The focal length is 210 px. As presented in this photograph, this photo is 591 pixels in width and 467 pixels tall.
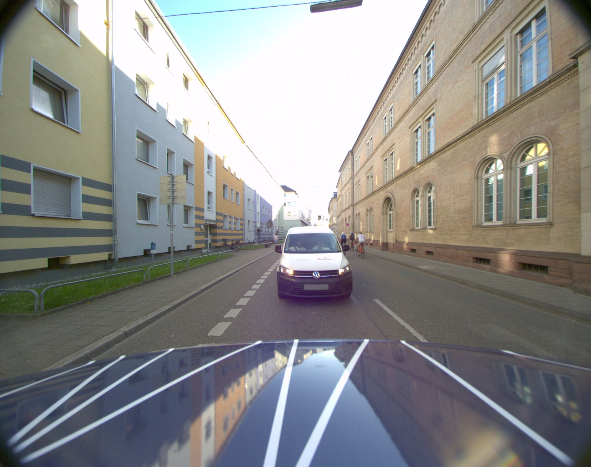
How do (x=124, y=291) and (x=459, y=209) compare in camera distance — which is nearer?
(x=124, y=291)

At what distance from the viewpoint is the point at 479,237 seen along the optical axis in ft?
27.9

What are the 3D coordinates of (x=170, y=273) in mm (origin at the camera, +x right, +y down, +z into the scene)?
(-4316, 1275, 7096)

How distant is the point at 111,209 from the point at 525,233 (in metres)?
14.3

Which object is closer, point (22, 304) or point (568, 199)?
point (22, 304)

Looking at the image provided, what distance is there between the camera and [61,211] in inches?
252

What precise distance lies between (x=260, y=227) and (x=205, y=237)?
15.0 m

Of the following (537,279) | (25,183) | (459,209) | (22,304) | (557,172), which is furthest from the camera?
(459,209)

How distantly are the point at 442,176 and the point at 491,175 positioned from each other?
8.19ft

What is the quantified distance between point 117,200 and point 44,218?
2277 millimetres

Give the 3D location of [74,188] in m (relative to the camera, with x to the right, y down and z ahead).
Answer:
(-7.04, -1.50, 6.58)

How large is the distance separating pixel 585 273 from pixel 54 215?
14.2 meters

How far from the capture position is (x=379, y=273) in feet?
29.2

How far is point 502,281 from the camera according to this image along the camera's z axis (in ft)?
23.2

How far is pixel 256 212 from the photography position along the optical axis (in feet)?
95.7

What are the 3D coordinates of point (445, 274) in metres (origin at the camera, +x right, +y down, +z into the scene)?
(6.04, 1.56, 8.42)

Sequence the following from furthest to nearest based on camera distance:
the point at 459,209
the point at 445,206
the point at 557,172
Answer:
the point at 445,206, the point at 459,209, the point at 557,172

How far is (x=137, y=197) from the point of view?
9.38 metres

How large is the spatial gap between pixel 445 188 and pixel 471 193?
1731mm

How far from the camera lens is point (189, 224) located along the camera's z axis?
13.4m

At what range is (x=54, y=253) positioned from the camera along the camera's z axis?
5954 millimetres

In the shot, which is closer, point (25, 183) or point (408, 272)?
point (25, 183)

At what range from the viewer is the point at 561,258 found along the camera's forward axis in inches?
227
